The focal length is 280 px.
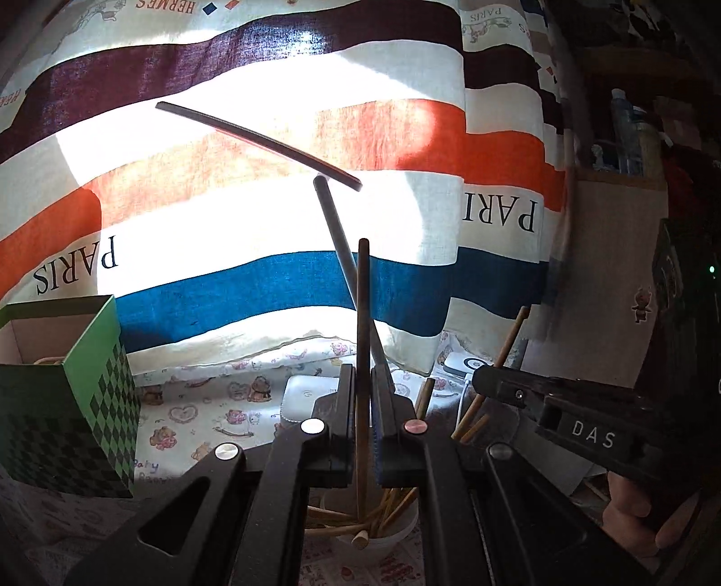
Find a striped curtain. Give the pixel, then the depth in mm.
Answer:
(271,280), 286 mm

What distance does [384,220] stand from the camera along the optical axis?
226mm

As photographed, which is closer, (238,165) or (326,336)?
(238,165)

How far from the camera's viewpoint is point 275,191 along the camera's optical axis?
24.4 centimetres

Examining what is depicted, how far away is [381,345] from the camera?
0.257 meters

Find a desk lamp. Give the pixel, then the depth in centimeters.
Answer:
[338,235], 22.4 centimeters

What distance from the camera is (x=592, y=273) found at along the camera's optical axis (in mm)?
281

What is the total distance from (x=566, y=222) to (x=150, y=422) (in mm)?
573

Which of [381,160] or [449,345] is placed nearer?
[381,160]

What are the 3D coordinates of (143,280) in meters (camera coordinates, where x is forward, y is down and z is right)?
(0.225, -0.021, -0.225)

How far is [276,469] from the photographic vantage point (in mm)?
61

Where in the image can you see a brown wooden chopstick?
(363, 307)

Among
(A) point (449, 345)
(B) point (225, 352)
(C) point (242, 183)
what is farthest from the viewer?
(A) point (449, 345)

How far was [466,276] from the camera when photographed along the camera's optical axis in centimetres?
32.1

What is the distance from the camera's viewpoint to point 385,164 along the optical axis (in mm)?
209

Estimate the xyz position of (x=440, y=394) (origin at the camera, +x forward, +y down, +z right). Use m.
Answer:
(0.344, 0.125, 0.109)

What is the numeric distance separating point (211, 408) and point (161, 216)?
21.3 cm

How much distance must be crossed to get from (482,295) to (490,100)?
23.7 centimetres

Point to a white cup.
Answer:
[383,539]

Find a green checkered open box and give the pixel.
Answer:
[86, 383]

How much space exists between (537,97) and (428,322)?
0.300m

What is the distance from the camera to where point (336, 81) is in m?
0.194
